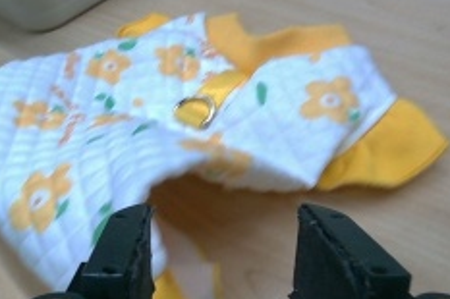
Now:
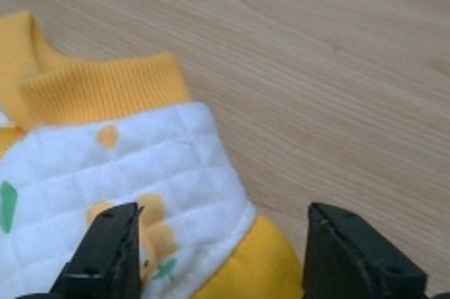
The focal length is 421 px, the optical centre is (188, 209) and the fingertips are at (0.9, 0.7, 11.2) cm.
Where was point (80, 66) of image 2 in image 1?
[293, 30]
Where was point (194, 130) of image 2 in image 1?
[360, 58]
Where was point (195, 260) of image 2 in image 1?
[366, 115]
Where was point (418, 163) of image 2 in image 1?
out of view
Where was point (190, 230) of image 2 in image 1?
[363, 100]
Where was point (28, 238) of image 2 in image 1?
[276, 104]
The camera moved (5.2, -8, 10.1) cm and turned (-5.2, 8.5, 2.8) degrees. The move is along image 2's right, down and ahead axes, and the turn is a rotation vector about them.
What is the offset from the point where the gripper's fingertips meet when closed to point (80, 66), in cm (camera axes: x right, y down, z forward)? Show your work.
Same point in image 1: (293, 30)
Lens distortion: small
Without the rotation = (293, 30) rotated by (5.2, -8.5, -2.8) degrees = (222, -16)
Disparity in x = 222 − 80 = 142 px
Pixels from centre = 222 − 188 = 34 px
Depth = (focal length × move right − pixels from centre × move ahead) / disparity = (421 × 5.2 − 34 × 10.1) / 142 = (2189.2 − 343.4) / 142 = 1845.8 / 142 = 13.0 cm
Right of the camera = (x − centre x) × depth / focal length = (80 − 188) × 13.0 / 421 = -3.3 cm
Down from the camera = (y − centre y) × depth / focal length = (66 − 209) × 13.0 / 421 = -4.4 cm
Offset = (right, down, depth) − fingertips = (-3.3, -4.4, 13.0) − (0.9, 0.7, 11.2) = (-4.2, -5.1, 1.8) cm
Between the fingers? no
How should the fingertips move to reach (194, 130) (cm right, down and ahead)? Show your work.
Same point in image 1: (360, 58)
Lens distortion: small
Without the rotation = (360, 58) rotated by (5.2, -8.5, -2.8) degrees = (287, 15)
Disparity in y = 15 − 130 = -115 px
Pixels from centre = 15 − 209 = -194 px
Depth = (focal length × move down − pixels from centre × move ahead) / disparity = (421 × (-8) − (-194) × 10.1) / (-115) = (-3368 − (-1959.4)) / (-115) = -1408.6 / (-115) = 12.2 cm
Right of the camera = (x − centre x) × depth / focal length = (194 − 188) × 12.2 / 421 = 0.2 cm
Down from the camera = (y − centre y) × depth / focal length = (130 − 209) × 12.2 / 421 = -2.3 cm
Offset = (right, down, depth) − fingertips = (0.2, -2.3, 12.2) − (0.9, 0.7, 11.2) = (-0.7, -3.0, 1.0) cm
Between the fingers? no
